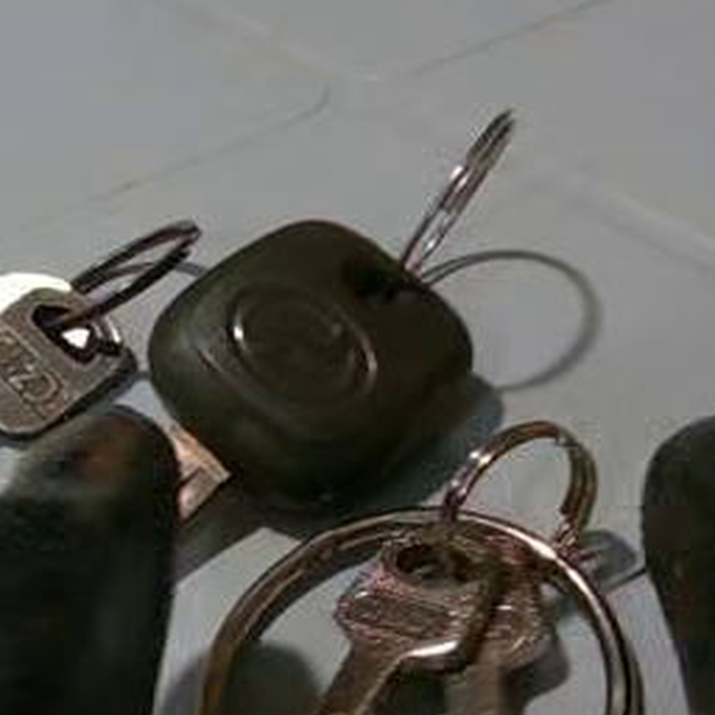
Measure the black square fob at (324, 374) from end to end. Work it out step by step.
Real size ≈ 3.2 cm
Edge pixels: (213, 268), (409, 454)
Apparent size = sqrt((409 - 213)^2 + (454 - 268)^2) = 270 px
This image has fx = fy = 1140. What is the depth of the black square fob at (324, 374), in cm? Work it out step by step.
Depth = focal length * real size / apparent size = 1140 * 3.2 / 270 = 13.5 cm
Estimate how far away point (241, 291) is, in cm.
13.1
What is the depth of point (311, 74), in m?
0.206
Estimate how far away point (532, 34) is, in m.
0.203
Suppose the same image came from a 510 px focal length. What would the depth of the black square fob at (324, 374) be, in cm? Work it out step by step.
Depth = focal length * real size / apparent size = 510 * 3.2 / 270 = 6.0 cm
